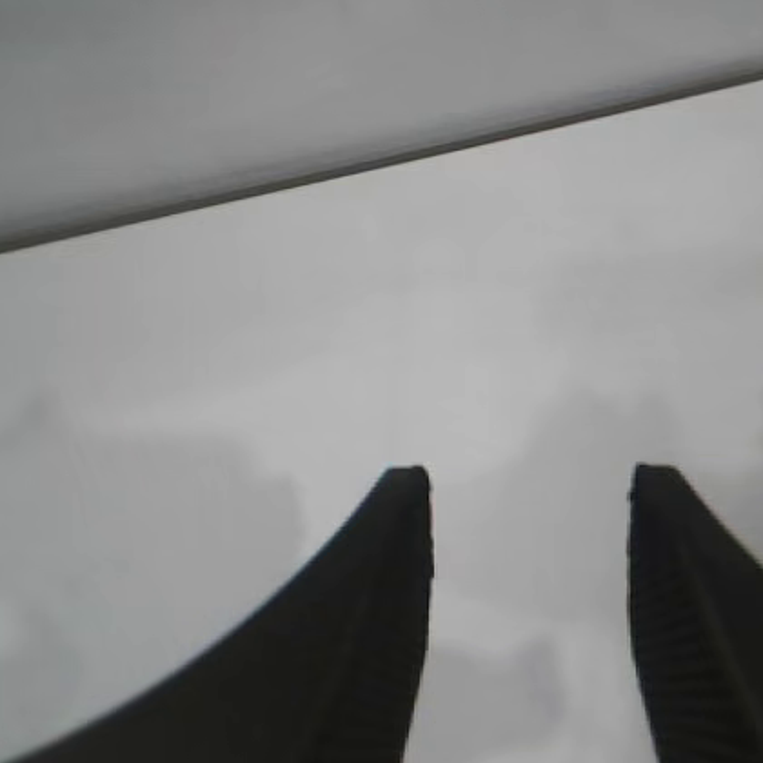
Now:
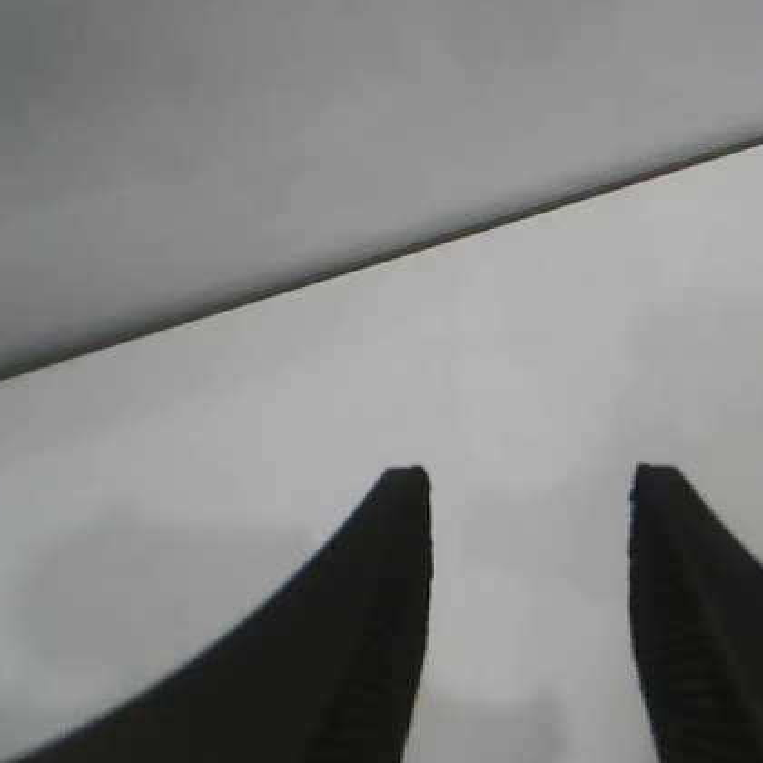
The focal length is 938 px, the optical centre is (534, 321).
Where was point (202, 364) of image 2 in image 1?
[124, 275]
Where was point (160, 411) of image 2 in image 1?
[70, 328]
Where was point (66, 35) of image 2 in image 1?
out of view
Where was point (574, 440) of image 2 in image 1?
[560, 394]
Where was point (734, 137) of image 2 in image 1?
[754, 64]
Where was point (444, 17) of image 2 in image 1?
out of view
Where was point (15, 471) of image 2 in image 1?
out of view
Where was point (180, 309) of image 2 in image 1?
[102, 210]
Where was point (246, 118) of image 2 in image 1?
out of view
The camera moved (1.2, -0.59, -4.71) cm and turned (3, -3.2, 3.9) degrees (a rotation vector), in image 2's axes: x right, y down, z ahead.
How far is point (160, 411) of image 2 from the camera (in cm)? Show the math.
Match in image 1: (70, 328)
Lens distortion: small
Without the rotation = (70, 328) rotated by (-3, 3.2, -3.9) degrees = (136, 405)
Parallax in x = 136 − 160 = -24 px
Pixels from centre = 136 − 534 = -398 px
Depth = (focal length × move right − pixels from centre × move ahead) / parallax = (938 × 1.2 − (-398) × (-4.71)) / (-24) = (1125.6 − 1874.58) / (-24) = -748.98 / (-24) = 31.2 cm
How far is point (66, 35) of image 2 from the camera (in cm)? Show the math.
Match in image 1: out of view, so can't triangulate
Estimated depth ≈ 21.8 cm
